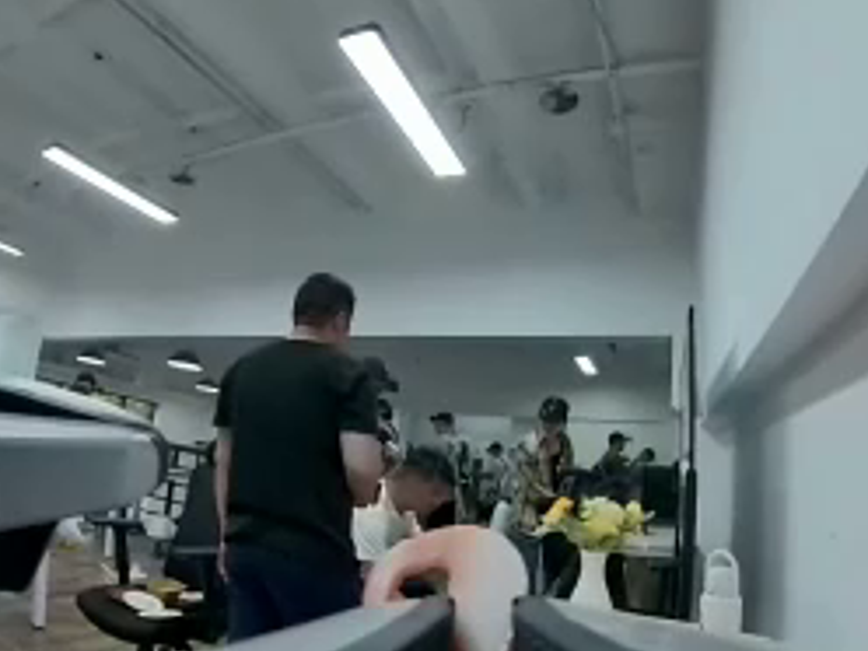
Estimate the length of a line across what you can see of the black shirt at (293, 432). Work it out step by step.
True span ≈ 55.3 cm
Edge pixels: (275, 546), (308, 342)
Span in the image = √((308 - 275)² + (546 - 342)²) = 207 px
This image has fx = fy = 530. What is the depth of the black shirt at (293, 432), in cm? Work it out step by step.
Depth = focal length · true span / span in the image = 530 · 55.3 / 207 = 141.6 cm
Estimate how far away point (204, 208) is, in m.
5.221
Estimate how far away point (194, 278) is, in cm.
524.4
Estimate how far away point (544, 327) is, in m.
3.997
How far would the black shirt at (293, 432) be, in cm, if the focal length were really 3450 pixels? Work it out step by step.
Depth = focal length · true span / span in the image = 3450 · 55.3 / 207 = 921.7 cm
